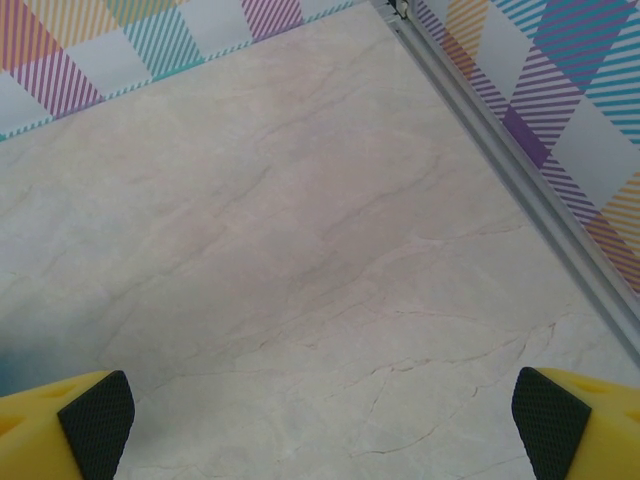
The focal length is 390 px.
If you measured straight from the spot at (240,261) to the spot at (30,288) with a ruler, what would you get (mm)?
272 millimetres
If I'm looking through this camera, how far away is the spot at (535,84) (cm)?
45.4 centimetres
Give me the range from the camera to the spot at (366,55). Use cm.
56.4 centimetres
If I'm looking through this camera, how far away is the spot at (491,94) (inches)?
21.7 inches
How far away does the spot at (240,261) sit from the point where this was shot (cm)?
44.9 centimetres
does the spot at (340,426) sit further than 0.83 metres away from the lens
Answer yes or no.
No
